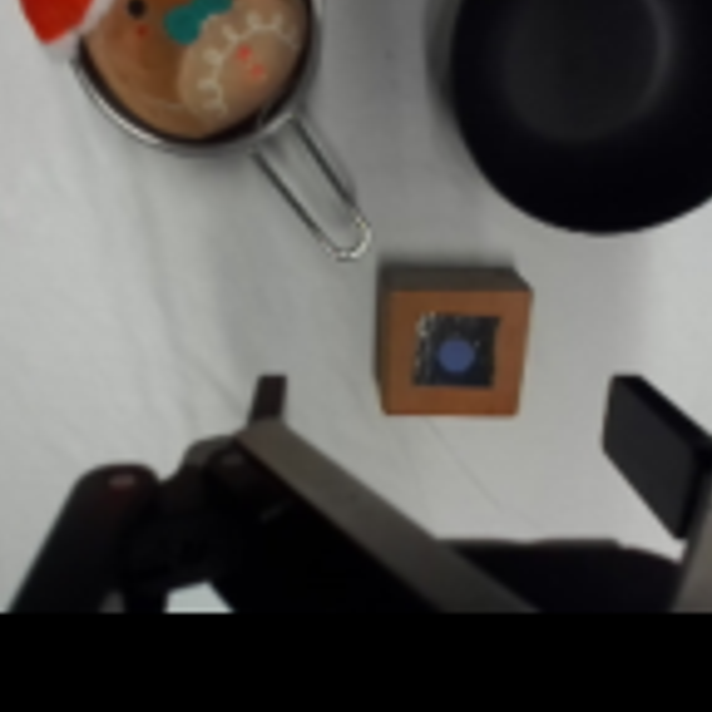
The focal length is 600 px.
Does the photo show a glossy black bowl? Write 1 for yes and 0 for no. 1
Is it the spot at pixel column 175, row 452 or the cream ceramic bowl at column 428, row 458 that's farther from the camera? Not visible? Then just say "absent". absent
